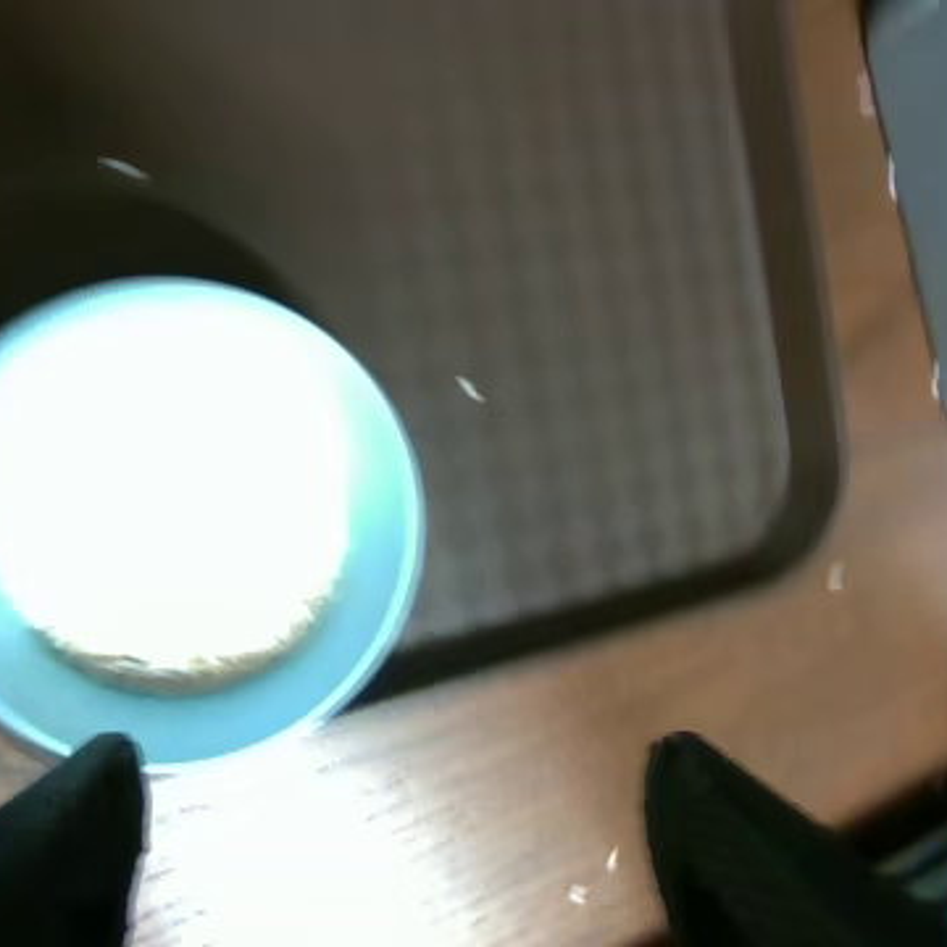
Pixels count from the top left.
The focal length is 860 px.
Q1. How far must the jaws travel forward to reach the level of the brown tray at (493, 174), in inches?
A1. 8.8 inches forward.

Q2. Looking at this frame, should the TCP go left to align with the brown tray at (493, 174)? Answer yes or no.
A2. no

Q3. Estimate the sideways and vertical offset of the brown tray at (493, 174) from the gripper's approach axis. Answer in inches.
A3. It's 1.2 inches right and 1.5 inches up.

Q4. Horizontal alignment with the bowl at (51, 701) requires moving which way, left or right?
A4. From what I can see, left.

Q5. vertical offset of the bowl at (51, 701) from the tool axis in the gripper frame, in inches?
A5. It's 2.8 inches down in the gripper's frame.

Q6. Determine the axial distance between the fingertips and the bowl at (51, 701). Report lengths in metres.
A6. The bowl at (51, 701) is 0.094 metres ahead.

